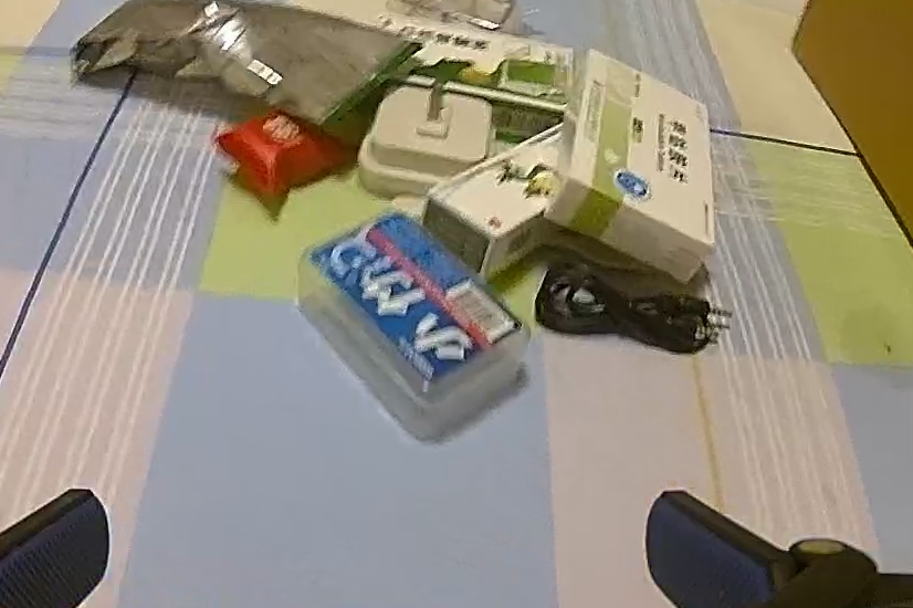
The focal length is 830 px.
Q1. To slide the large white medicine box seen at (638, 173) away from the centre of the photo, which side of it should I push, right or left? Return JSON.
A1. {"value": "left"}

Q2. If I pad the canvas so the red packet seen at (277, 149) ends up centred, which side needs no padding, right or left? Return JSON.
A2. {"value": "right"}

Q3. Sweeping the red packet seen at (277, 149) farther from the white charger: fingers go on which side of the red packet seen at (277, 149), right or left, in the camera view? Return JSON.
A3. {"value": "right"}

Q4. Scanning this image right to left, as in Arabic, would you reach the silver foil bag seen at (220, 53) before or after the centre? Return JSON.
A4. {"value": "after"}

